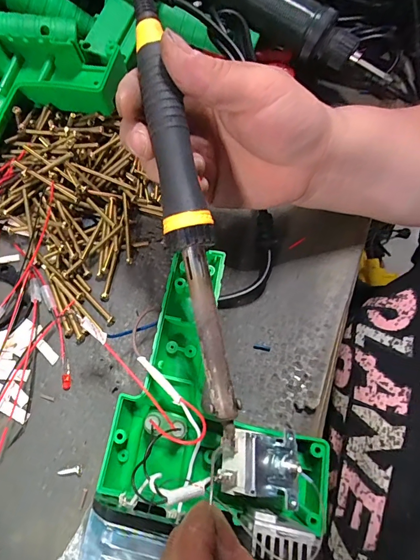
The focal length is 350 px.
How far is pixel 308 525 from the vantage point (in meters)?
0.187

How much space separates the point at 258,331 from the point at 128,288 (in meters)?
0.098

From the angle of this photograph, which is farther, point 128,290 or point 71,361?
point 128,290

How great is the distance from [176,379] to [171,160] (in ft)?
0.410

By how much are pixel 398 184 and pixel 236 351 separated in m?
0.157

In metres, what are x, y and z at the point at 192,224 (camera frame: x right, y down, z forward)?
(-0.009, -0.026, 0.165)

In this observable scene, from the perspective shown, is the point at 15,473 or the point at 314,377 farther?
the point at 314,377

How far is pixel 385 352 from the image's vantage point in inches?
9.02

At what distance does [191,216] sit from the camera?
0.543 feet

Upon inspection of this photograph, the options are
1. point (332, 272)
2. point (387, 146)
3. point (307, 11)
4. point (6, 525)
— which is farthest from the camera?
point (307, 11)

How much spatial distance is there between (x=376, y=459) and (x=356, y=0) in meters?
0.451

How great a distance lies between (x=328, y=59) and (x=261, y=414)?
33.3cm

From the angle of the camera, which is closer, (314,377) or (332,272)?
(314,377)

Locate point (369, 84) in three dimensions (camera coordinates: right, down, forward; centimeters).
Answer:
(16.0, -20.1, 38.7)

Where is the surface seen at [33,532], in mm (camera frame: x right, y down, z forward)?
(-100, 143, 184)

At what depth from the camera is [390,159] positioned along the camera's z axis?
24.0 centimetres

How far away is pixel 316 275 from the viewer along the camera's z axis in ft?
0.909

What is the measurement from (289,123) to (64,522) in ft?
0.824

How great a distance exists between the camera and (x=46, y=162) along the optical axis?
0.248 metres

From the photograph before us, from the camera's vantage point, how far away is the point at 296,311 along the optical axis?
0.862ft

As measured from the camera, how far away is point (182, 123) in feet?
0.552

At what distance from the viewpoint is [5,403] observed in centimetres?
20.6

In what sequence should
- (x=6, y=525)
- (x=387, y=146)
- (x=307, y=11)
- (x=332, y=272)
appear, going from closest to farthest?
(x=6, y=525) → (x=387, y=146) → (x=332, y=272) → (x=307, y=11)
